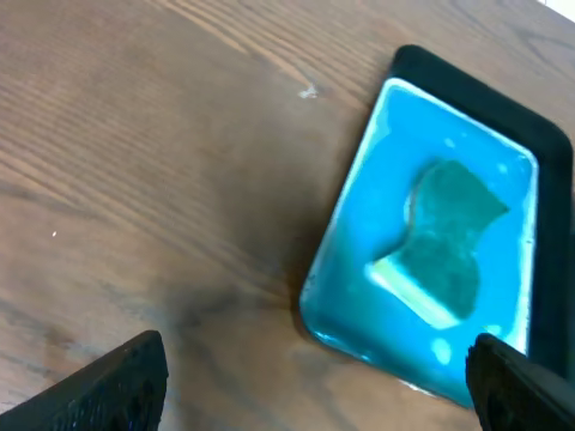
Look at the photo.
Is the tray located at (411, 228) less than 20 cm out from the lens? No.
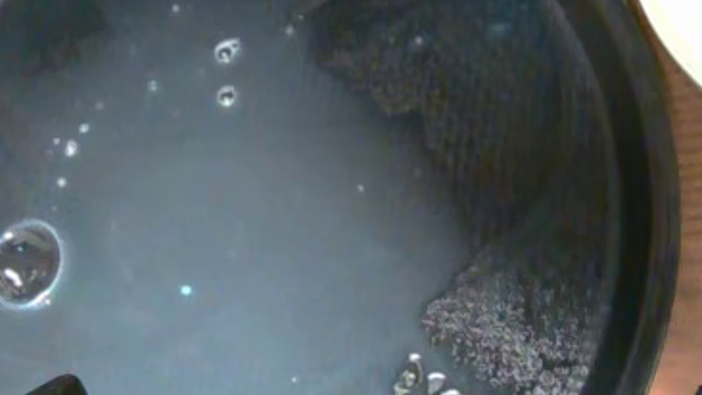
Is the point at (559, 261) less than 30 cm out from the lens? Yes.
